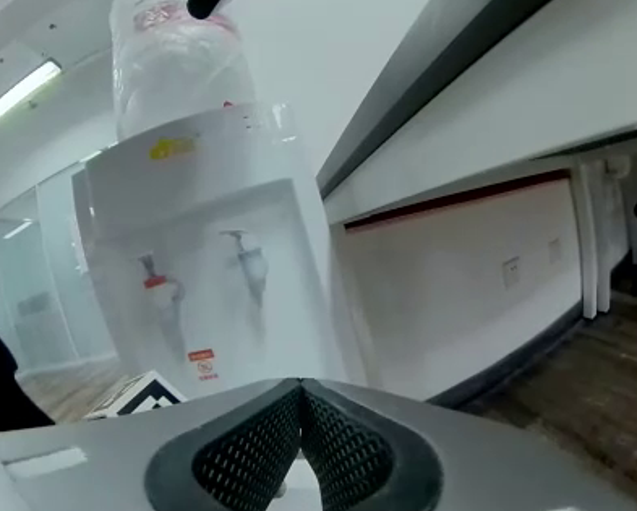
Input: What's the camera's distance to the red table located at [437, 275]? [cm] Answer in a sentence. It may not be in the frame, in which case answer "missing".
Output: missing
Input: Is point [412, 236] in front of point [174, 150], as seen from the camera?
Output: No
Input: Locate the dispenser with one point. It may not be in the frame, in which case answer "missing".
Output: [214, 271]
